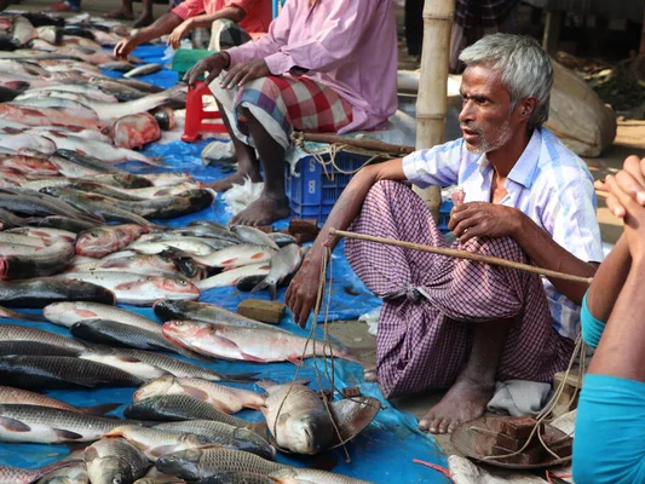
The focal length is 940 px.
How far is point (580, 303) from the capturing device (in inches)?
126

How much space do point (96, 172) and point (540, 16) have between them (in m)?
9.74

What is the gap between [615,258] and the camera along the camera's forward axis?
1.72 m

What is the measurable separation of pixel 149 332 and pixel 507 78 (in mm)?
1788

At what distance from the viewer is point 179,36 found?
6704 mm

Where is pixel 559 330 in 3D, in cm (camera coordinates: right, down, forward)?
(87, 33, 346)

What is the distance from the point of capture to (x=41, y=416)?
10.1 feet

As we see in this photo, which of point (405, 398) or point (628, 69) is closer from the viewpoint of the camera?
point (405, 398)

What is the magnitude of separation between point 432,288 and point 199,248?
1.93 meters

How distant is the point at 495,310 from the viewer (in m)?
3.14

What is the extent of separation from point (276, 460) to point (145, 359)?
2.81 feet

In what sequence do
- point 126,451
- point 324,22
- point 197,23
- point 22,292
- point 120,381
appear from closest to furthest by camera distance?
point 126,451, point 120,381, point 22,292, point 324,22, point 197,23

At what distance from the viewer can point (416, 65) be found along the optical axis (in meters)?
12.2

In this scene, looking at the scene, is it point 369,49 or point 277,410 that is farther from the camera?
point 369,49

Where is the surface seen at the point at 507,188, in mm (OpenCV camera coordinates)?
(673, -196, 3426)

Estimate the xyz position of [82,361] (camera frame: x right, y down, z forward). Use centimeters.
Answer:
(-91, 45, 354)

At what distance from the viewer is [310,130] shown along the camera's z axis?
5.63 metres

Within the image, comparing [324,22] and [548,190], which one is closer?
[548,190]

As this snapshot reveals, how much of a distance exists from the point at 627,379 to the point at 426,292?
5.98ft

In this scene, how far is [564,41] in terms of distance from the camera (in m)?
13.5

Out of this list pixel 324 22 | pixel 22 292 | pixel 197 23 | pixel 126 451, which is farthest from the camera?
pixel 197 23

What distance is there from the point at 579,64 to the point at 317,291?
32.2 ft

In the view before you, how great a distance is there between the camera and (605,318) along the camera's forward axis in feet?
5.93
